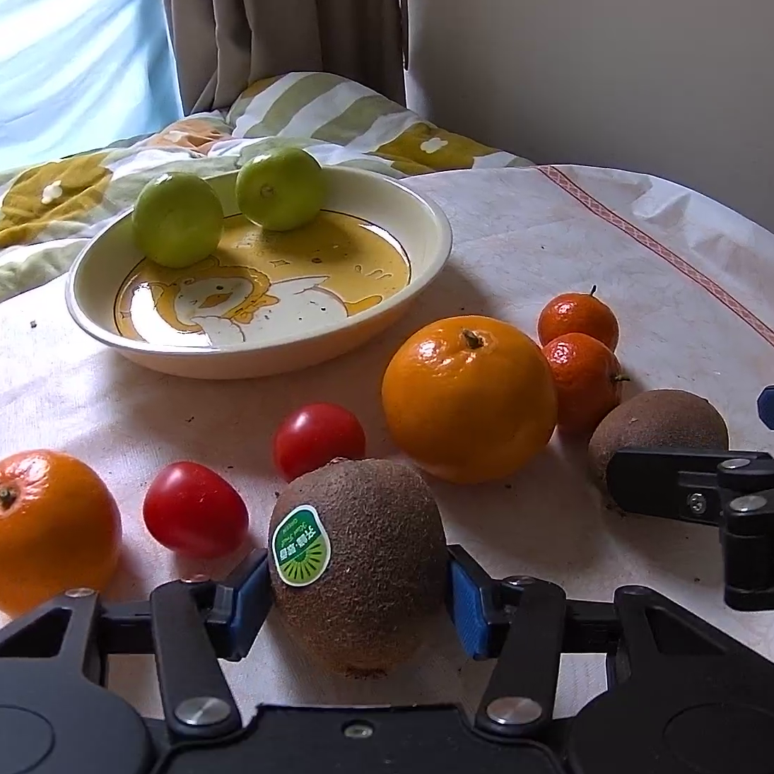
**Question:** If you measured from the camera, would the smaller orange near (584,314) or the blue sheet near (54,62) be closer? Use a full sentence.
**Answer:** Between the smaller orange near (584,314) and the blue sheet near (54,62), the one more in the foreground is the smaller orange.

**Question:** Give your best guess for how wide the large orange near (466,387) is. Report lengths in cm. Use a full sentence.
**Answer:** The estimated width of the large orange near (466,387) is 5.8 centimetres.

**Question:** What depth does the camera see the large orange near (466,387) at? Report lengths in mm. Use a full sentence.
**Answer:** In camera coordinates, the large orange near (466,387) has a depth of 161 millimetres.

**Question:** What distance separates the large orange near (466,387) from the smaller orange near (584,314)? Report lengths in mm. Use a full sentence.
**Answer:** The distance separating the large orange near (466,387) and the smaller orange near (584,314) is roughly 90 millimetres.

